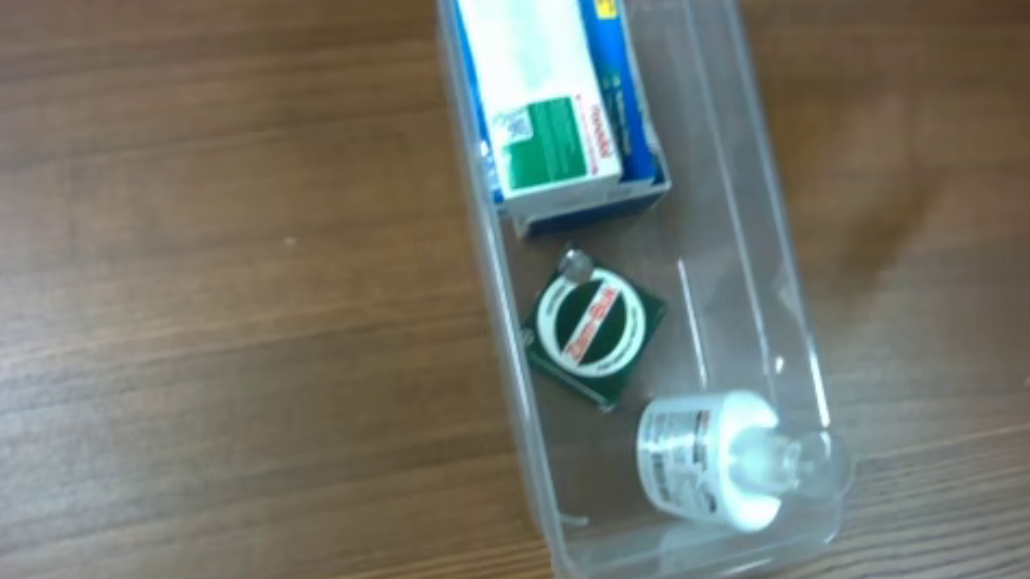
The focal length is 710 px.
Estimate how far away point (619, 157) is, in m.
0.33
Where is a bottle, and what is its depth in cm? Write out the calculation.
Pixel: (721, 462)
Opposite edges: (743, 391), (743, 530)
Size in pixels = 530 − 391 = 139 px
Actual size ≈ 5.9 cm
Distance from the camera = focal length × actual size / size in pixels = 710 × 5.9 / 139 = 30.1 cm
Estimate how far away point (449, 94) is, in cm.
38.9
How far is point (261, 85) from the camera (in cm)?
37.2
